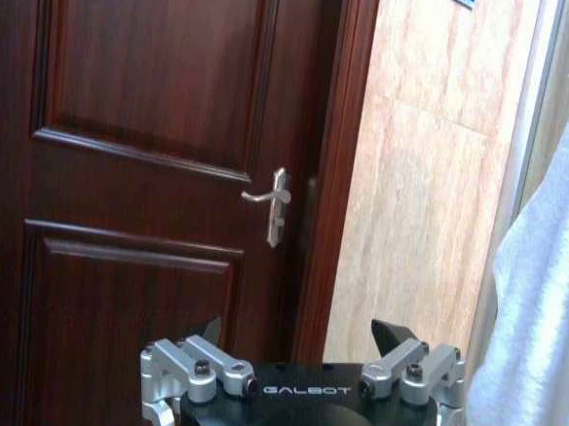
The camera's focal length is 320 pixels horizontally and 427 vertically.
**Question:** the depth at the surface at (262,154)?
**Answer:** About 73.7 centimeters.

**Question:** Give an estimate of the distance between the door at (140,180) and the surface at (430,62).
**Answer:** Roughly 68.4 centimeters.

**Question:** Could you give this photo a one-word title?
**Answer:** Doorway

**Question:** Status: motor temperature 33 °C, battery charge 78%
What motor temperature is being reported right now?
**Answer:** It's 33 °C

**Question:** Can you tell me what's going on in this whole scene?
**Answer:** A silver and black gripper is in front of a closed dark reddish-brown wooden door with raised panels and a metal lever handle. To the right of the door is a beige wall with a stone-like pattern. A pale bluish-white fabric shows at the right edge.

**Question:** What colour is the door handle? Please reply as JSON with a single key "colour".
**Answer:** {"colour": "silver"}

